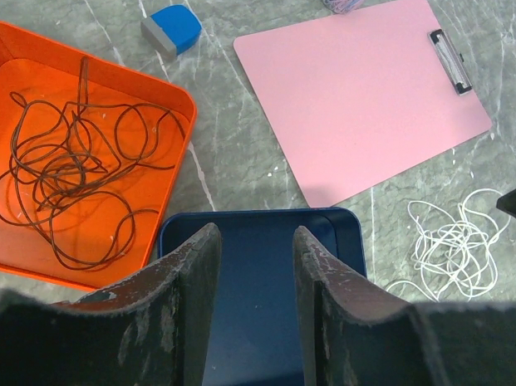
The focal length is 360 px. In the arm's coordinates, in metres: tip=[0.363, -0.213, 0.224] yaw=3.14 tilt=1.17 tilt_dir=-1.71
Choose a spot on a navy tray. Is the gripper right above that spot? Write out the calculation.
Navy tray: pixel (253, 344)
Going straight down, the gripper lands at: (197, 261)
Error right in the image ≈ 0.057 m
Error up in the image ≈ -0.077 m
Image right, in the arm's axes = (cos(yaw), sin(yaw)) = (cos(3.14), sin(3.14)) = (-1.000, 0.002)
Image up, in the arm's axes = (-sin(yaw), cos(yaw)) = (-0.002, -1.000)
Move = error right × image right + error up × image up = 0.057 × (-1.000, 0.002) + (-0.077) × (-0.002, -1.000) = (-0.057, 0.077) m
New position = tip + move = (0.363, -0.213) + (-0.057, 0.077) = (0.306, -0.136) m
Distance to move = √((-0.057)² + 0.077²) = 0.096 m
Lined up (within 0.02 m)? 0.096 ≥ 0.02, so no
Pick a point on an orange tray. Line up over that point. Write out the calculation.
Orange tray: pixel (8, 60)
Going straight down, the gripper lands at: (197, 261)
Error right in the image ≈ -0.186 m
Error up in the image ≈ 0.177 m
Image right, in the arm's axes = (cos(yaw), sin(yaw)) = (cos(3.14), sin(3.14)) = (-1.000, 0.002)
Image up, in the arm's axes = (-sin(yaw), cos(yaw)) = (-0.002, -1.000)
Move = error right × image right + error up × image up = -0.186 × (-1.000, 0.002) + 0.177 × (-0.002, -1.000) = (0.186, -0.177) m
New position = tip + move = (0.363, -0.213) + (0.186, -0.177) = (0.549, -0.390) m
Distance to move = √(0.186² + (-0.177)²) = 0.257 m
Lined up already (within 0.02 m)? 0.257 ≥ 0.02, so no
